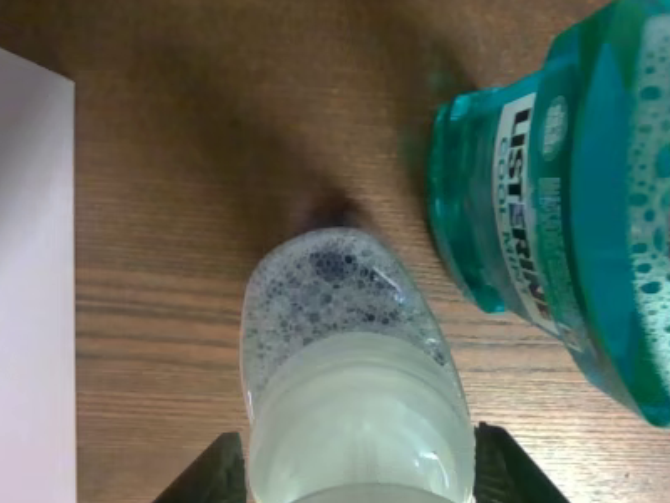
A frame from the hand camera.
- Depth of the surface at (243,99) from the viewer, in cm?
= 20.8
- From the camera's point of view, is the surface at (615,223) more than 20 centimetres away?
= no
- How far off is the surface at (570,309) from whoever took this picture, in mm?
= 103
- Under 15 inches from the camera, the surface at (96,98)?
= yes
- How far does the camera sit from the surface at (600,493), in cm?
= 23.3
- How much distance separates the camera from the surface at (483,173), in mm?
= 150
